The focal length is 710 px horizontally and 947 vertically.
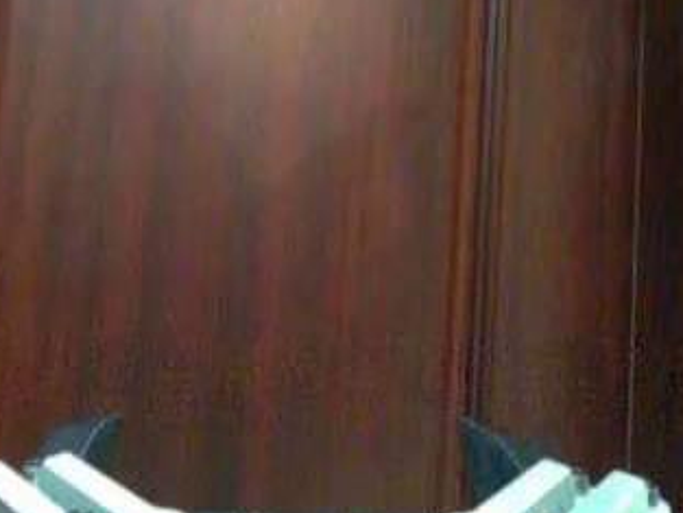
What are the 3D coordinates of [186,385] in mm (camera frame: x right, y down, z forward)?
(-119, 74, 542)

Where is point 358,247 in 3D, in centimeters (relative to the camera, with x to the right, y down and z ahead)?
(1.3, -0.6, 57.3)

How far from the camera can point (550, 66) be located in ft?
2.00

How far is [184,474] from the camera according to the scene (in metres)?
0.54

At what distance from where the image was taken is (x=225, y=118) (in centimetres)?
55.4

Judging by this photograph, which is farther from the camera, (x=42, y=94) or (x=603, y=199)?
(x=603, y=199)

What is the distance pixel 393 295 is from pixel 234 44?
19.6 centimetres

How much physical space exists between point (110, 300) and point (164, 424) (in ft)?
0.27

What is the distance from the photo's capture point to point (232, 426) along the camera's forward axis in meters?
0.55

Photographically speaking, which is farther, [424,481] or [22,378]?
[424,481]

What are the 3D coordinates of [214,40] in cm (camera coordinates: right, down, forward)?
(-10.1, -12.9, 55.5)

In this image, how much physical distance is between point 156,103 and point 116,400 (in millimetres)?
174

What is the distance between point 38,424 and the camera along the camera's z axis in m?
0.52

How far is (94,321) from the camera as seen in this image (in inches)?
20.83

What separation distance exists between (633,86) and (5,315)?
0.52m

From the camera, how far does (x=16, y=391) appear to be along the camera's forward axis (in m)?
0.52

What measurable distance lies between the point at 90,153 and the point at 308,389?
218 mm

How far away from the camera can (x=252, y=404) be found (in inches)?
21.74

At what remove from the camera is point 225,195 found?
553 millimetres

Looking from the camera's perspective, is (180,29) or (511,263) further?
(511,263)

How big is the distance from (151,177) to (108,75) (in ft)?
0.23
